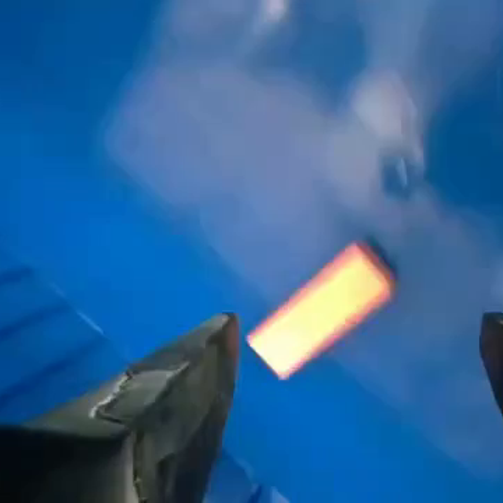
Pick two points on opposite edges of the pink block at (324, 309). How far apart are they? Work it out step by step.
Physical span ≈ 2.8 cm
Endpoints: (304, 283), (344, 334)
Apparent span = √((344 - 304)² + (334 - 283)²) = 65 px
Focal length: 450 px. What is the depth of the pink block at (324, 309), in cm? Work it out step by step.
Distance from the camera = focal length · physical span / apparent span = 450 · 2.8 / 65 = 19.4 cm
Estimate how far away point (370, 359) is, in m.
0.23
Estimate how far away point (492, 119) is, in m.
0.18
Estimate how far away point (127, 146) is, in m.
0.24
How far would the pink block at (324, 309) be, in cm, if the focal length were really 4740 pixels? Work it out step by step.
Distance from the camera = focal length · physical span / apparent span = 4740 · 2.8 / 65 = 204.2 cm
